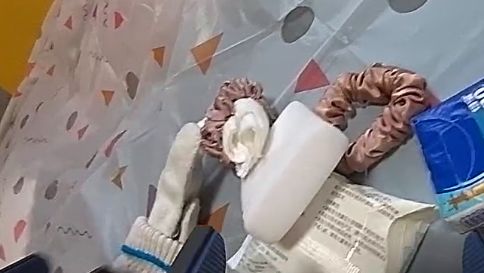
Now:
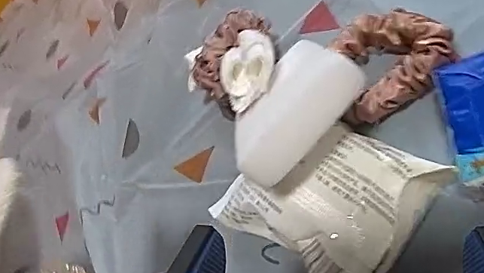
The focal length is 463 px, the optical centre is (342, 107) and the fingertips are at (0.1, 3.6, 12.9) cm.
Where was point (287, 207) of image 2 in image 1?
[293, 255]
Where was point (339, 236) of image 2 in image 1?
out of view
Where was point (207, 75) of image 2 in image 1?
[211, 145]
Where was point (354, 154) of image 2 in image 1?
[346, 203]
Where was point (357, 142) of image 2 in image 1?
[348, 191]
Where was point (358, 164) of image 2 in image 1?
[350, 211]
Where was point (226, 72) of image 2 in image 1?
[227, 140]
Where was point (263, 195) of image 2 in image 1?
[271, 246]
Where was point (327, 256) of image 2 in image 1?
out of view
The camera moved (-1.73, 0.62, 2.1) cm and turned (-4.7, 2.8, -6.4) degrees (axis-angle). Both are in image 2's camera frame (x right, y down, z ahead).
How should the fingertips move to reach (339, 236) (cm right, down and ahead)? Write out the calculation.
Same point in image 1: out of view, so can't triangulate
Depth by eye ≈ 17.6 cm
Right of the camera = (x - centre x) × depth / focal length = (339 - 342) × 17.6 / 463 = -0.1 cm
Down from the camera = (y - centre y) × depth / focal length = (236 - 107) × 17.6 / 463 = 4.9 cm
Offset = (right, down, depth) - fingertips = (-0.1, 4.9, 17.6) - (0.1, 3.6, 12.9) = (-0.2, 1.3, 4.7) cm
If I closed now, would that point be between the fingertips? no
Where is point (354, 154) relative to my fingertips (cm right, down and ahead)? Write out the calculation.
Same point in image 1: (346, 203)
Lens distortion: small
Corrected for the turn = (346, 203) rotated by (4.7, -2.8, 6.4) degrees = (315, 163)
Parallax in x = 315 - 354 = -39 px
Pixels from centre = 315 - 342 = -27 px
Depth = (focal length × move right - pixels from centre × move ahead) / parallax = (463 × (-1.73) - (-27) × 2.1) / (-39) = (-800.99 - (-56.7)) / (-39) = -744.29 / (-39) = 19.1 cm
Right of the camera = (x - centre x) × depth / focal length = (354 - 342) × 19.1 / 463 = 0.5 cm
Down from the camera = (y - centre y) × depth / focal length = (154 - 107) × 19.1 / 463 = 1.9 cm
Offset = (right, down, depth) - fingertips = (0.5, 1.9, 19.1) - (0.1, 3.6, 12.9) = (0.4, -1.7, 6.2) cm
If I closed now, would that point be between the fingertips? no
